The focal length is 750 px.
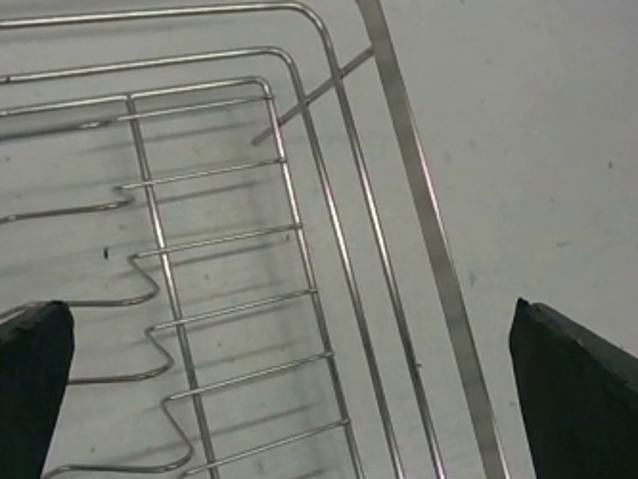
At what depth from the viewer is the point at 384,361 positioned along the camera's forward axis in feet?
1.206

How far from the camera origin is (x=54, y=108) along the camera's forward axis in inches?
13.24

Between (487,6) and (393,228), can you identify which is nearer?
(393,228)

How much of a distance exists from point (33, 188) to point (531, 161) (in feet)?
0.860

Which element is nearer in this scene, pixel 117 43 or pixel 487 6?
pixel 117 43

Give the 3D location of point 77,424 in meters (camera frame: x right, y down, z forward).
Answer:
(-0.102, 0.078, 0.316)

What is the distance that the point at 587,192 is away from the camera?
0.428m

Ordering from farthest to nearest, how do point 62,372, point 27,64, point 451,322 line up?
point 27,64 → point 451,322 → point 62,372

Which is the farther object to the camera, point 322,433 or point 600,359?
point 322,433

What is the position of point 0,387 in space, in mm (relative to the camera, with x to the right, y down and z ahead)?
(-51, 24, 120)

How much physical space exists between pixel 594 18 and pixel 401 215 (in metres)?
0.191

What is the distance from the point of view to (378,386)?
315mm

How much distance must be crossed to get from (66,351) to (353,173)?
246 mm

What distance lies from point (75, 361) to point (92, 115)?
11.1 cm

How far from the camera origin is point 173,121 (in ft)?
1.165

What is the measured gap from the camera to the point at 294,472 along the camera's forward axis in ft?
1.124

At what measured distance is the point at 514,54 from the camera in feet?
1.410

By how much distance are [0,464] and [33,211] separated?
225 millimetres

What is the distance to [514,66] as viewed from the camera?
42.8 cm

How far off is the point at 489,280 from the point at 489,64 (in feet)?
0.409

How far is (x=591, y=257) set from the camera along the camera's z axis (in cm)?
42.0

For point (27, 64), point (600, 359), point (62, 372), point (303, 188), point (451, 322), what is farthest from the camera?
point (303, 188)

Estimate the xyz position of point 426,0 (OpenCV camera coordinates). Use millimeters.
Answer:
(60, -134, 417)
